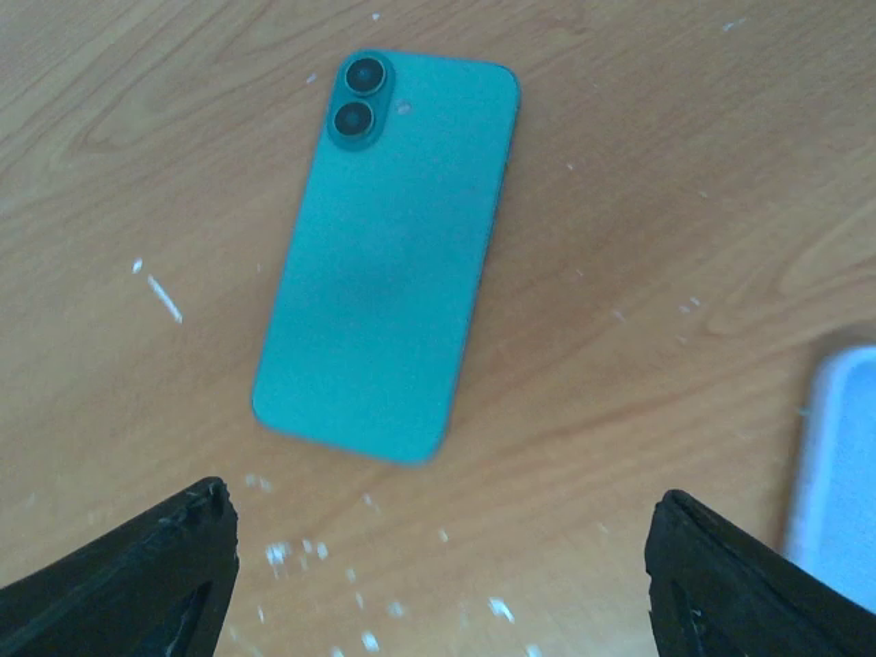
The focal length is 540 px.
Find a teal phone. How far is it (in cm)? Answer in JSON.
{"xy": [363, 349], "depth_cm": 18.6}
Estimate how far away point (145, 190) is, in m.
0.219
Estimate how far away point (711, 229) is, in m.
0.182
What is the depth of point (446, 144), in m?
0.193
